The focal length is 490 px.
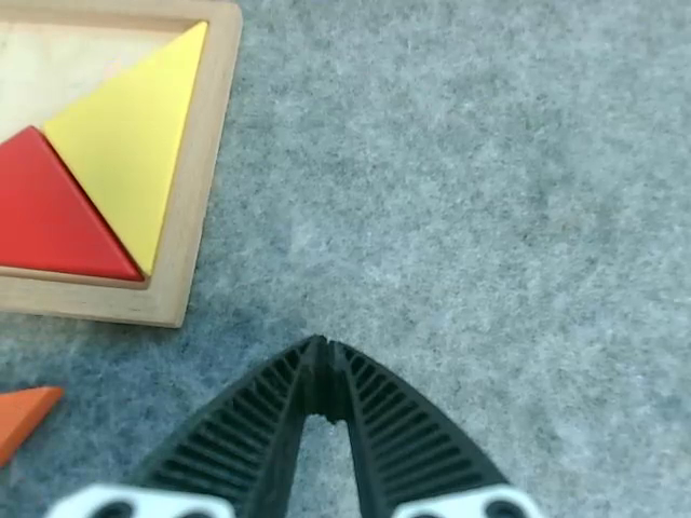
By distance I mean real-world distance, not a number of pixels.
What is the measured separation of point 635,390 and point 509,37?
131mm

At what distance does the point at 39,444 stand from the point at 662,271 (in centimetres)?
19.8

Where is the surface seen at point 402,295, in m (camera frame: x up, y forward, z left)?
(-0.011, 0.155, -0.014)

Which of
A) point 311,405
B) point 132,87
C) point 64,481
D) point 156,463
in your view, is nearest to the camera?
point 156,463

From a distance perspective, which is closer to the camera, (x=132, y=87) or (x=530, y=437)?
(x=530, y=437)

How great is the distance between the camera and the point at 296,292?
15.6 cm

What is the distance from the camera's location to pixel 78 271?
150 mm

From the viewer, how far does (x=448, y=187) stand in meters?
0.166

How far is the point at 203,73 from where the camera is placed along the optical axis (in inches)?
6.76

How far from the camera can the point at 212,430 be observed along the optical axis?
9.2cm

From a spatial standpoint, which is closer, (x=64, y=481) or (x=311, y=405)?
(x=311, y=405)

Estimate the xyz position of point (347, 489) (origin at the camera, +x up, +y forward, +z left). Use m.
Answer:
(-0.065, 0.139, 0.003)

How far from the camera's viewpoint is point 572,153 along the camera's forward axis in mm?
169

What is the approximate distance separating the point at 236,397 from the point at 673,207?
0.151 m

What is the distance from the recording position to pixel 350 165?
16.9 centimetres

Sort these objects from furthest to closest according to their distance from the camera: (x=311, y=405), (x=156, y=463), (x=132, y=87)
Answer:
(x=132, y=87) > (x=311, y=405) > (x=156, y=463)

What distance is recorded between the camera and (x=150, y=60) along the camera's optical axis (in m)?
0.172

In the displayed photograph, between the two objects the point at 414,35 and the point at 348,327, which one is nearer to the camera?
the point at 348,327

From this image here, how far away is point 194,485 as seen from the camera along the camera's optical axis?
3.19 inches

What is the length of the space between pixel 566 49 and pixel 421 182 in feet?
0.254

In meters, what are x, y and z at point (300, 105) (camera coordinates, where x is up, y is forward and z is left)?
(0.056, 0.177, 0.021)

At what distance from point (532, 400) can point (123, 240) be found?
134mm
